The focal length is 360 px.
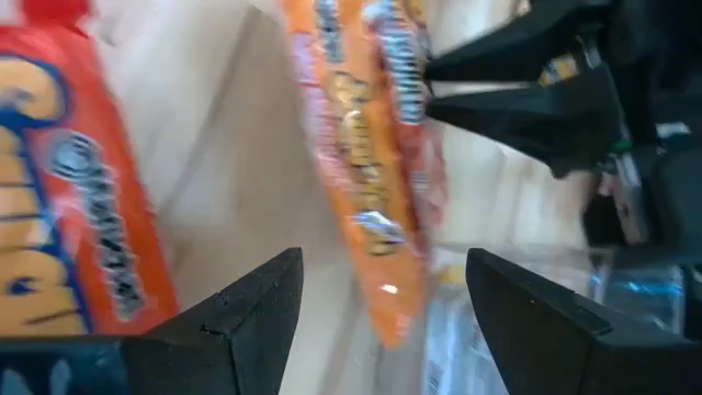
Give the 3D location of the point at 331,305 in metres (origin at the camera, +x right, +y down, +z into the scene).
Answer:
(-0.011, 0.051, 0.174)

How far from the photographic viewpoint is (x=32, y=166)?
0.075 meters

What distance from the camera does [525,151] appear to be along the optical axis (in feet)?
0.569

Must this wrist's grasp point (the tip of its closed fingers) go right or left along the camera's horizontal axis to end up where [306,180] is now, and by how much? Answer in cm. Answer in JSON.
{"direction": "left", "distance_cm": 3.2}

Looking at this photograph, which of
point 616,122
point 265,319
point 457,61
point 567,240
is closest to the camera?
point 265,319

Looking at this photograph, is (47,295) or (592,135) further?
(592,135)

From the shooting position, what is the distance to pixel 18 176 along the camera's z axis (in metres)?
0.074

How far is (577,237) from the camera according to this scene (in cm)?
43.5

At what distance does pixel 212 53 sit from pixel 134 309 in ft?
0.306

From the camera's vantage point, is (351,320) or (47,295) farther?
(351,320)

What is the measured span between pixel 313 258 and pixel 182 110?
0.271 feet

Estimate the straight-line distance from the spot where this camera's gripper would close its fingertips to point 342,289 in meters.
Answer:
0.076

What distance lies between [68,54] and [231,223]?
74 mm

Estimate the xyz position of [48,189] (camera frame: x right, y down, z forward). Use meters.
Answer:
(-0.067, -0.003, 0.077)

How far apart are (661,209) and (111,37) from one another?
0.635 ft

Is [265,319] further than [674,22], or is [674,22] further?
[674,22]

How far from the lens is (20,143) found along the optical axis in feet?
0.242

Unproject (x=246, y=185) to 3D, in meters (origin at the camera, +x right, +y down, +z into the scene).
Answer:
(-0.043, -0.006, 0.143)

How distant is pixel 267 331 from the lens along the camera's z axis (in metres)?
0.075

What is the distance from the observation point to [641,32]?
0.138 metres

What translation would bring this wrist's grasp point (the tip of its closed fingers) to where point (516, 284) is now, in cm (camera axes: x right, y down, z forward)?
(2.6, 0.0, -3.0)

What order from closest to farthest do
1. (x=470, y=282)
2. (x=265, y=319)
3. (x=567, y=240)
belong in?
(x=265, y=319)
(x=470, y=282)
(x=567, y=240)

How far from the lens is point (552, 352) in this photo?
68 millimetres

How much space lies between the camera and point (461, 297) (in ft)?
0.793

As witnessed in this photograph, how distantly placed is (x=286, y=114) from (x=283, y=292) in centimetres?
9.3

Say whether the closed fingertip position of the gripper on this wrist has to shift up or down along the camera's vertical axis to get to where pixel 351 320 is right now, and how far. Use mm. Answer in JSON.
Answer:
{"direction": "down", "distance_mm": 43}

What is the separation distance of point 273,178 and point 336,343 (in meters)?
0.089
